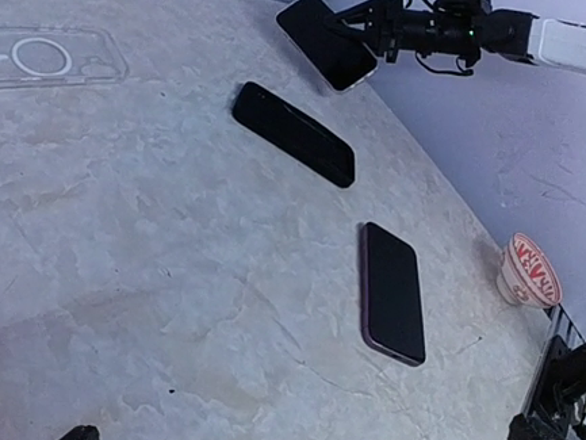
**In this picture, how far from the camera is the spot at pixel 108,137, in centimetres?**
34.8 centimetres

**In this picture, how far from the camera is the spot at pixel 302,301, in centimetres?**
37.0 centimetres

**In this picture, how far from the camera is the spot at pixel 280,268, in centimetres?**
37.7 centimetres

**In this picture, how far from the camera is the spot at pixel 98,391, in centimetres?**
23.1 centimetres

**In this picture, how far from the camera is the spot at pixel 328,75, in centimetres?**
61.1 centimetres

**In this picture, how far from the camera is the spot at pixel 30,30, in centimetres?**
36.0 centimetres

